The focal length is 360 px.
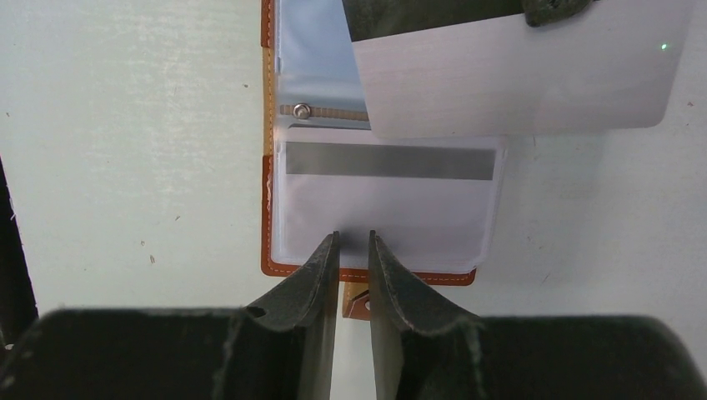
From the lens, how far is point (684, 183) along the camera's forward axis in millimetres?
175

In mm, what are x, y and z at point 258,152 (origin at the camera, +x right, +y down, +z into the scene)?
(-42, -21, 154)

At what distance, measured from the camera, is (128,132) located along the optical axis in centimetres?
14.8

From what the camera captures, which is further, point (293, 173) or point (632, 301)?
point (632, 301)

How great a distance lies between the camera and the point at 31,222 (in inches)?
6.17

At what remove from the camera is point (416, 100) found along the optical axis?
0.368 feet

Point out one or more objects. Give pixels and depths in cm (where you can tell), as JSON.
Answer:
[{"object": "reddish-brown leather card holder", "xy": [268, 208]}, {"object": "thin white plastic card", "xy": [517, 79], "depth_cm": 10.0}]

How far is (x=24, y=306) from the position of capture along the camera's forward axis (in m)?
0.170

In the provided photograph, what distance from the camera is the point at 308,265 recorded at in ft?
0.348

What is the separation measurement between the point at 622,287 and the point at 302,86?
19.6 centimetres

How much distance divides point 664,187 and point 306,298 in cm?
19.0

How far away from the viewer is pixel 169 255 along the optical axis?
16.6cm

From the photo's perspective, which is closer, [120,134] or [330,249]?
[330,249]

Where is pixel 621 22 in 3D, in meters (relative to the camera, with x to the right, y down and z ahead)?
(0.065, -0.044, 0.088)

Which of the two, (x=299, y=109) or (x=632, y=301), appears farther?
(x=632, y=301)

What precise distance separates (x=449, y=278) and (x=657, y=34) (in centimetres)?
12.0

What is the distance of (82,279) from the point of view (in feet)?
0.547

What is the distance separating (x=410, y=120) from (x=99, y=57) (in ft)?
0.404
